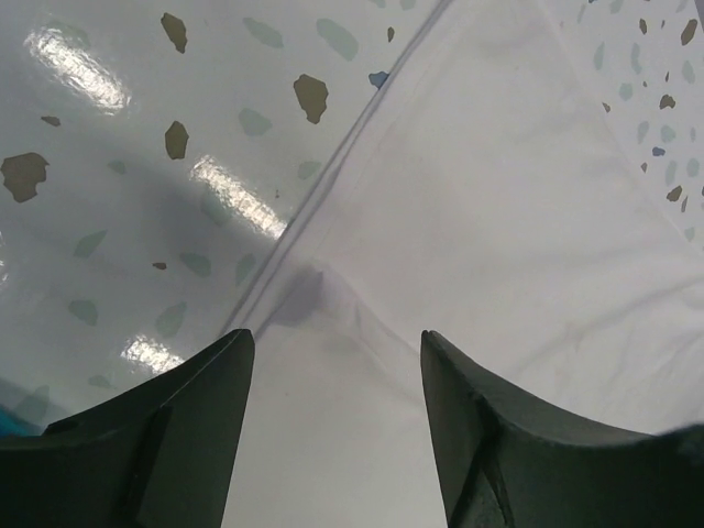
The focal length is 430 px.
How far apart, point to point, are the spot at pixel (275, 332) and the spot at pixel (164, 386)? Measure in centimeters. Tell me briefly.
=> About 10.8 cm, straight-line.
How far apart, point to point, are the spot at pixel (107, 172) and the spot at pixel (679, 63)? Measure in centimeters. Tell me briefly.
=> About 36.2 cm, straight-line.
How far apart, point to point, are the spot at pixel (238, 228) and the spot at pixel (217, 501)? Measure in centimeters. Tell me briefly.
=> About 10.6 cm, straight-line.
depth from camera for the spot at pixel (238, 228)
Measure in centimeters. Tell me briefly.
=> Roughly 18.0 cm.
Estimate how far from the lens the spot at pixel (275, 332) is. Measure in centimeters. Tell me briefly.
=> Around 20.0 cm.
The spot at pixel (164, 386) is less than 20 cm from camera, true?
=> yes
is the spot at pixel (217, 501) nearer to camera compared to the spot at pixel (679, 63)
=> yes
